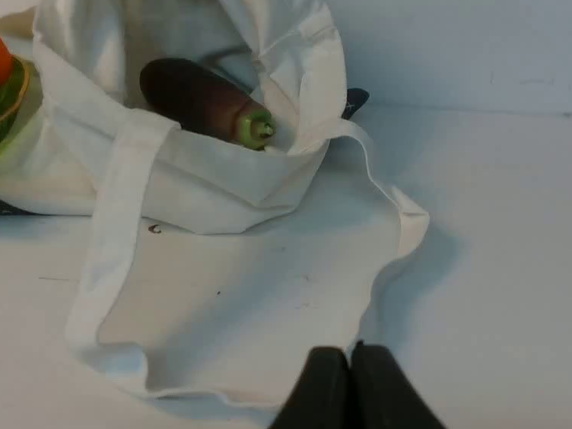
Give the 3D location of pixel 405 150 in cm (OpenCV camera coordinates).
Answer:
(8.7, -4.7, 50.1)

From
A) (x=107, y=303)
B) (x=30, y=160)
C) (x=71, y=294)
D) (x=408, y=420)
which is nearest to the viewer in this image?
(x=408, y=420)

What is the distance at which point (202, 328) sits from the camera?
35.7cm

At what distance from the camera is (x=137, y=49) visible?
0.525 meters

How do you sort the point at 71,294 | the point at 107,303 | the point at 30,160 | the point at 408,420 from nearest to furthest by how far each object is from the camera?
1. the point at 408,420
2. the point at 107,303
3. the point at 71,294
4. the point at 30,160

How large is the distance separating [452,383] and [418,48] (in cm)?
29.1

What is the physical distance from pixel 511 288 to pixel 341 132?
13.1 cm

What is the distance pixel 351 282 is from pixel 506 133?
0.698 feet

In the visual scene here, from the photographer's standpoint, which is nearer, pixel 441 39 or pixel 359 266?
pixel 359 266

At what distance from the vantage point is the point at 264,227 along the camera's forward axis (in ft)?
1.395

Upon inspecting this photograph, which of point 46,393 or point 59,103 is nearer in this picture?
point 46,393

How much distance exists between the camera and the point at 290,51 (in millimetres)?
455

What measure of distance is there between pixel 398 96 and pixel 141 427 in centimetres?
34.6

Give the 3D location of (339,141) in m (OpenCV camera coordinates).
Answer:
(0.040, -0.054, 0.510)

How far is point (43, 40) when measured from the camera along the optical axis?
40.1 centimetres

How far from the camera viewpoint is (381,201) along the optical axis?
0.444 m

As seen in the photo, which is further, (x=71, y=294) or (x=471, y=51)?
(x=471, y=51)

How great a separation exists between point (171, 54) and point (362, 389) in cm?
47.4

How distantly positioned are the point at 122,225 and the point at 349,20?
0.277m

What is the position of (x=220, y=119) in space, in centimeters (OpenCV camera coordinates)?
(-4.3, -6.3, 45.9)

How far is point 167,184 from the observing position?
1.288 feet

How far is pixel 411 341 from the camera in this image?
1.122 ft

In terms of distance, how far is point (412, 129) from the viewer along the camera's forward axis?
0.525 meters
